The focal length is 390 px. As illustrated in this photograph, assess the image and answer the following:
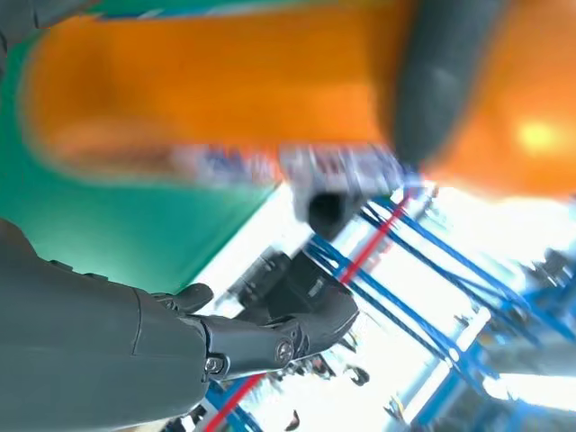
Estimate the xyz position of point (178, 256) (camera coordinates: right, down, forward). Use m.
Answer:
(-0.180, 0.067, 0.623)

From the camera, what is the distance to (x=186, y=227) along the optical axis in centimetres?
58.9

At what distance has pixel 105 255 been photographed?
18.27 inches

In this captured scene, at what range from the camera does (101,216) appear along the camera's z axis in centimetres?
42.2

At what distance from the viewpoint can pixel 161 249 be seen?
1.865 ft

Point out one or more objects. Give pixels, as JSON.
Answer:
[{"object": "bottle", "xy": [238, 82]}]

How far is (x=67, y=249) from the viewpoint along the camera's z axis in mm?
404

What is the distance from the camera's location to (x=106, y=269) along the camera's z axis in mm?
482

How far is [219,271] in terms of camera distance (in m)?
0.807

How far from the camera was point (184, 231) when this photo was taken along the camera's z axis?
1.942 ft
